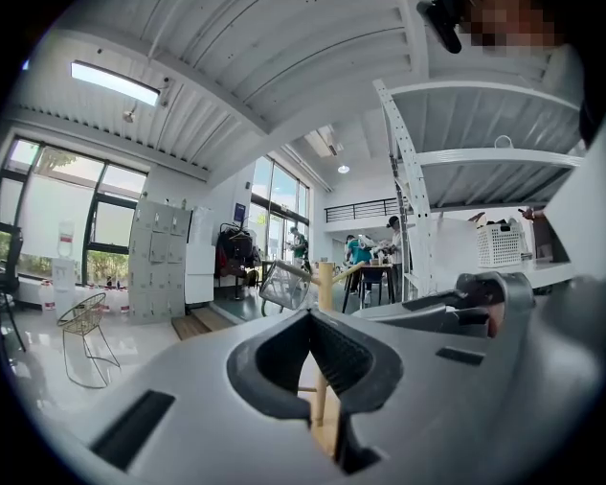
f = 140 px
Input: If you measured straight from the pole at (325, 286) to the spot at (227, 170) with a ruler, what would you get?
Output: Straight line: 2873 mm.
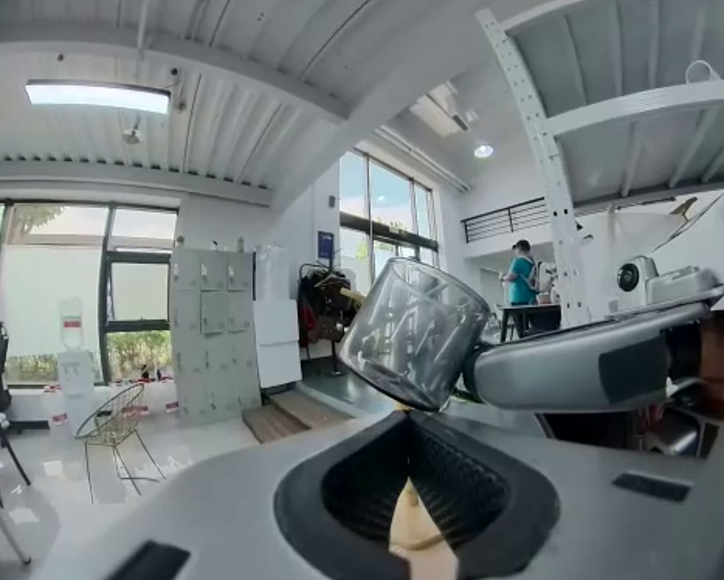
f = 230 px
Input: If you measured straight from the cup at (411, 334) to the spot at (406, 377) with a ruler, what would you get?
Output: Straight line: 17 mm.
